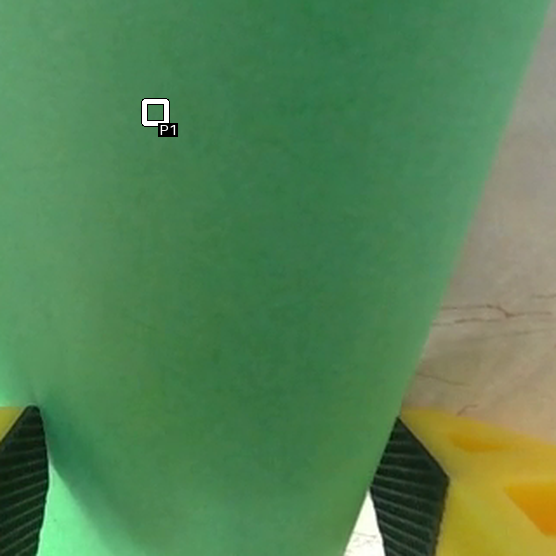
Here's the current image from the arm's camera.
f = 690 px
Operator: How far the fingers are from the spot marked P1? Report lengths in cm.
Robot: Something like 4.8 cm.
